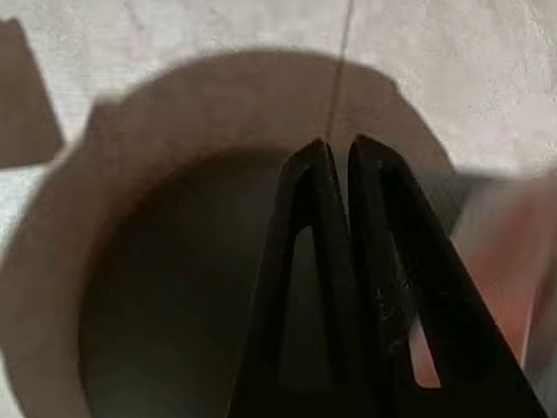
depth of the spot at pixel (x=165, y=99):
39.9 cm.
the spot at pixel (x=496, y=52) or the spot at pixel (x=76, y=48) farther away:
The spot at pixel (x=496, y=52).
closer one (the spot at pixel (x=369, y=23), the spot at pixel (x=2, y=304)):
The spot at pixel (x=2, y=304).
Euclidean the spot at pixel (x=67, y=18)–the spot at pixel (x=76, y=48):
1.5 cm.
range to the spot at pixel (x=147, y=99):
39.5 cm.
viewer distance to the spot at pixel (x=67, y=18):
37.0 cm.
Euclidean distance the spot at pixel (x=165, y=99) to the spot at pixel (x=369, y=23):
13.2 cm.
real distance the spot at pixel (x=2, y=304) to the spot at pixel (x=147, y=99):
12.9 cm.
